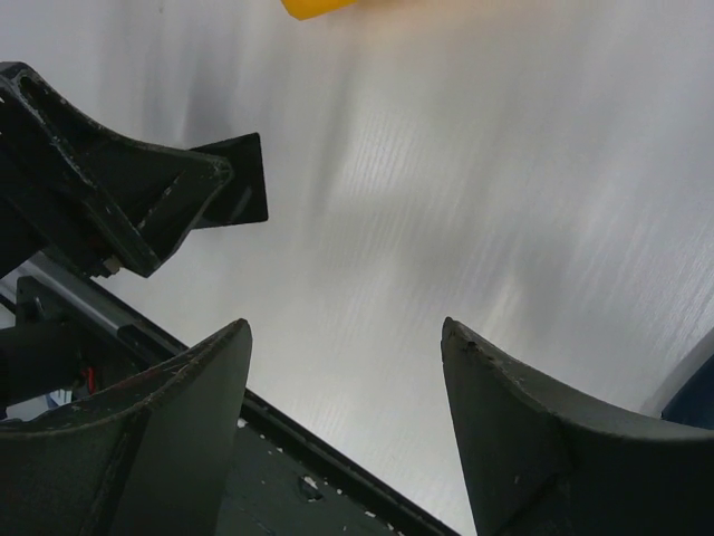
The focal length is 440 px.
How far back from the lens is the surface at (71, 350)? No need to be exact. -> 37 cm
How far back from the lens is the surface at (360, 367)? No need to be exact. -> 25 cm
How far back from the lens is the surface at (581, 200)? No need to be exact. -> 18 cm
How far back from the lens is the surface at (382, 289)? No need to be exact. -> 23 cm
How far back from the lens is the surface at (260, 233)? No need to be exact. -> 27 cm
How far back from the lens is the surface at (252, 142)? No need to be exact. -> 26 cm
